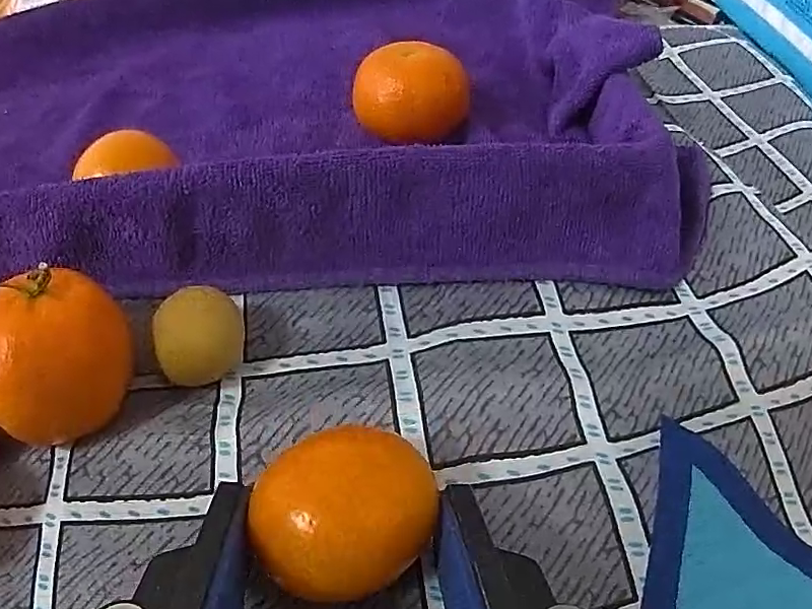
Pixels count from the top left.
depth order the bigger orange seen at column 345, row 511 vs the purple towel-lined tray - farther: The purple towel-lined tray.
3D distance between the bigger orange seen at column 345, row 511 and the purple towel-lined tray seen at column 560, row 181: 4 in.
